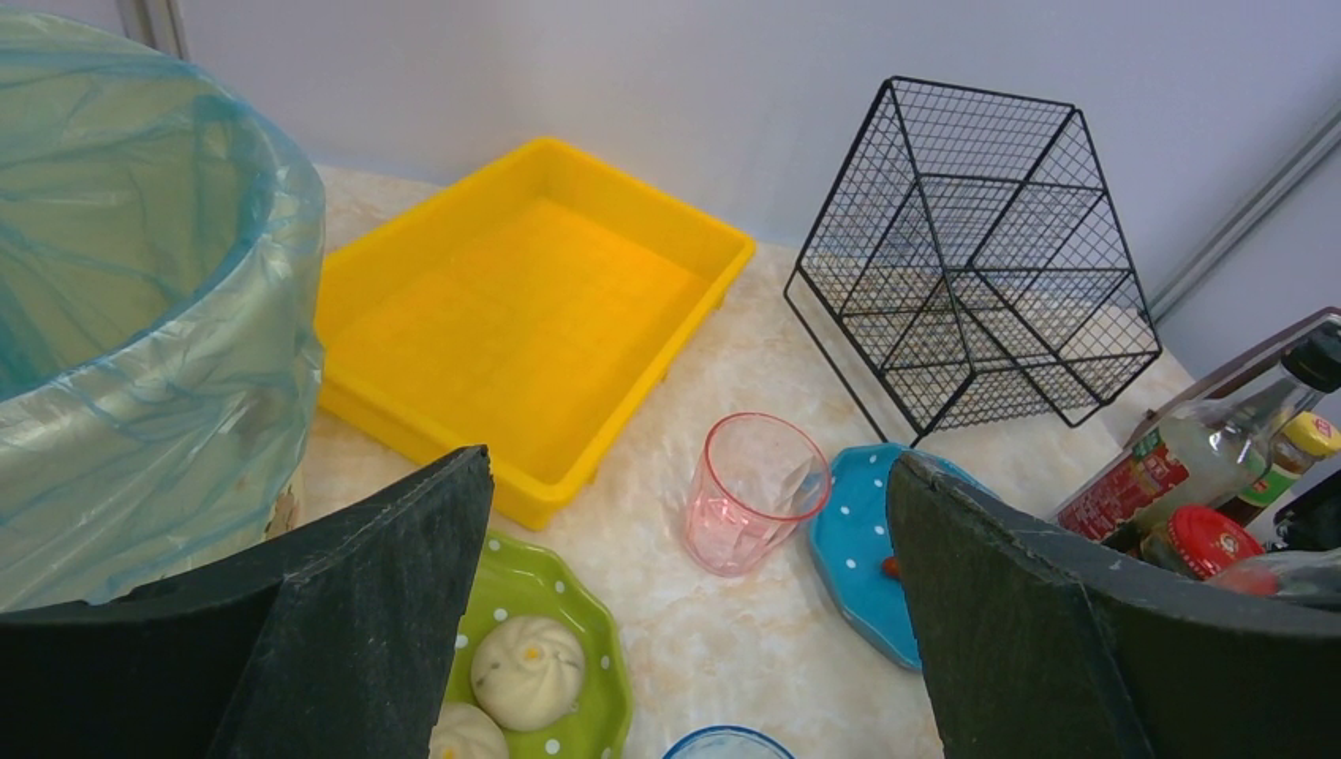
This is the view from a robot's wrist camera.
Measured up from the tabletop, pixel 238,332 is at 9.3 inches.
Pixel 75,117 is 8.5 inches above the tabletop.
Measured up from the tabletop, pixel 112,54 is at 9.6 inches.
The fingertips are 11.3 inches off the tabletop.
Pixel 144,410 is 9.1 inches above the tabletop.
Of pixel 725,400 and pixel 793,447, pixel 725,400 is lower.
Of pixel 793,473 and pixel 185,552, pixel 793,473 is lower.
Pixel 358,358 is 0.0 inches above the tabletop.
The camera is 15.8 inches above the tabletop.
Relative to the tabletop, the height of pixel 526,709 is 1.3 inches.
